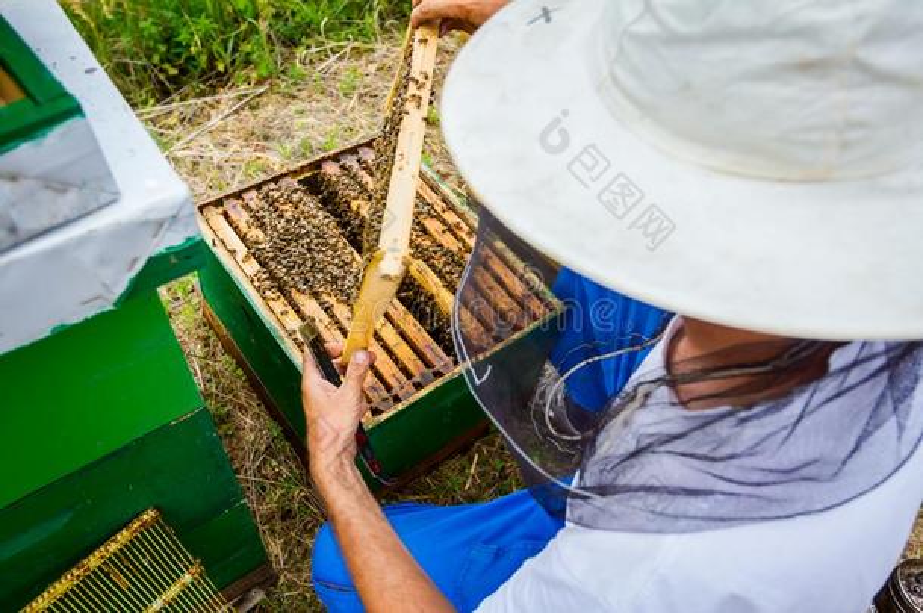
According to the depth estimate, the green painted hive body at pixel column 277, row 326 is one hundred thirty-five centimetres from the camera.
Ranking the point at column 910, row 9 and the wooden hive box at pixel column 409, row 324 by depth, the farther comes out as the wooden hive box at pixel column 409, row 324.
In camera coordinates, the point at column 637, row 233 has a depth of eighty-five centimetres.
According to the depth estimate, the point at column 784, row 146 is eighty-two centimetres from the camera.
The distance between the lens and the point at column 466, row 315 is one hundred twenty-two centimetres.
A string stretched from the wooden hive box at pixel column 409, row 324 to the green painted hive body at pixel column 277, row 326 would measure seventeen centimetres.
